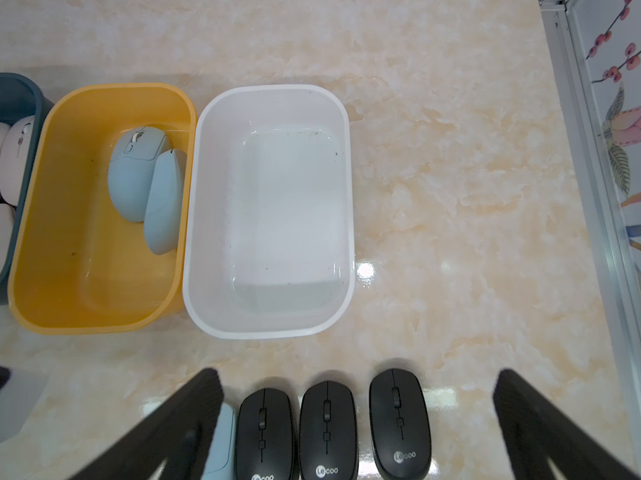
Is the pixel column number of the yellow bin near <91, 282> higher than that of the image's centre column? No
If one sentence says the yellow bin near <91, 282> is not left of centre and another says the yellow bin near <91, 282> is not right of centre, which sentence is wrong, the second or the first? The first
If the gripper must move away from the black mouse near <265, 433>, should it shift right or left in this view? Right
